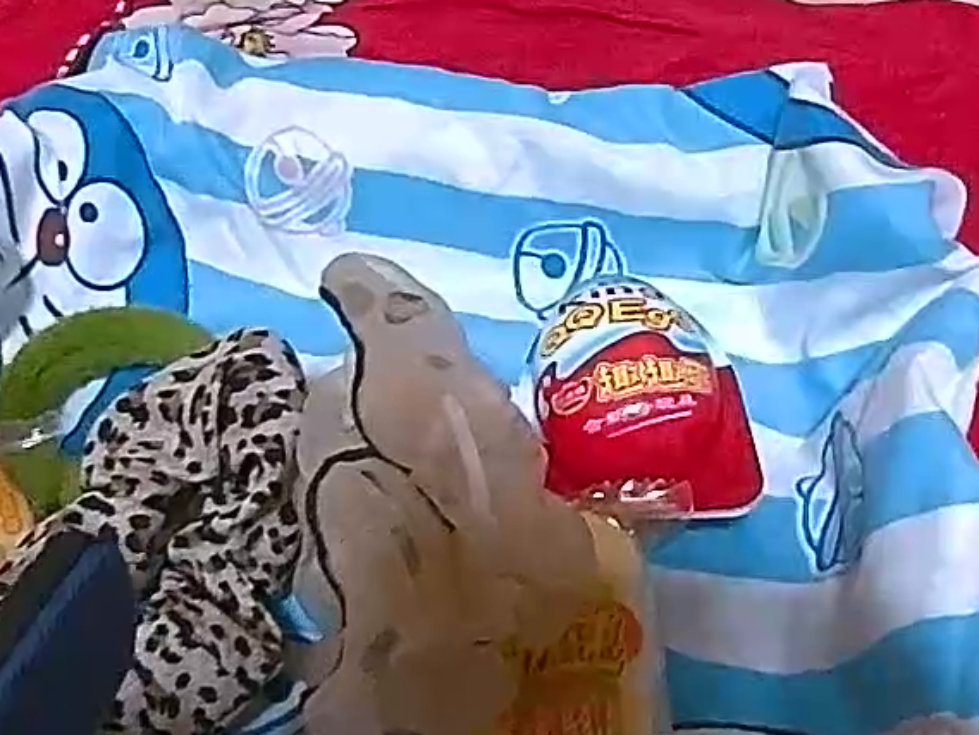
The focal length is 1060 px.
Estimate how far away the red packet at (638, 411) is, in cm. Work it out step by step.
Actual span ≈ 6.1 cm
Edge pixels: (604, 275), (666, 518)
Span in the image = √((666 - 604)² + (518 - 275)²) = 251 px
Depth = focal length · actual span / span in the image = 1060 · 6.1 / 251 = 25.8 cm
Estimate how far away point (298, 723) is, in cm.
22.0
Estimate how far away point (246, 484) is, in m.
0.226
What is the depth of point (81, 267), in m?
0.314
